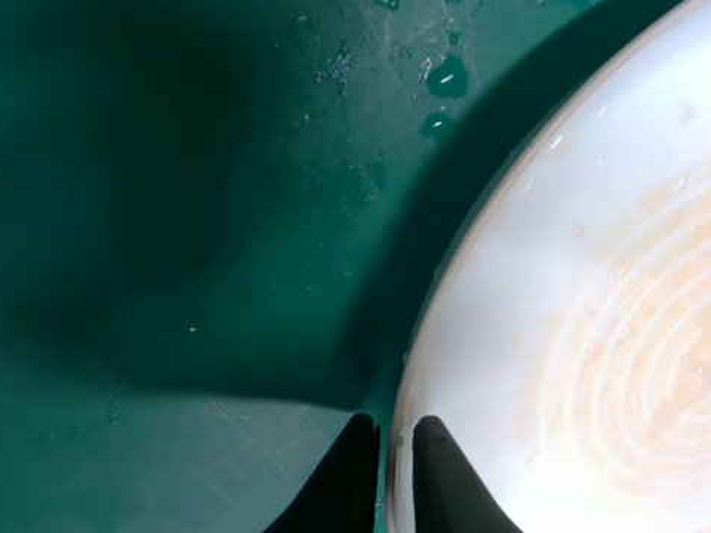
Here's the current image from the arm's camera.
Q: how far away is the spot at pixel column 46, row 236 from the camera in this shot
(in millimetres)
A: 83
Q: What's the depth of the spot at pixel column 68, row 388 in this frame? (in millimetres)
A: 93
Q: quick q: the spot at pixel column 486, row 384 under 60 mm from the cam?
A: no
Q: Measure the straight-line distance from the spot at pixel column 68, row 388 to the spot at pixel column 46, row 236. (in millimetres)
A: 29
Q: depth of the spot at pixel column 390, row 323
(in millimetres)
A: 99
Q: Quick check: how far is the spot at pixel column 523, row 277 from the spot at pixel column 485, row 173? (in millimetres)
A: 25
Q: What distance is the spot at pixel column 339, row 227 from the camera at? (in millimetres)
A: 90
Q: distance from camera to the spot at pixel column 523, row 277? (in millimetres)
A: 101
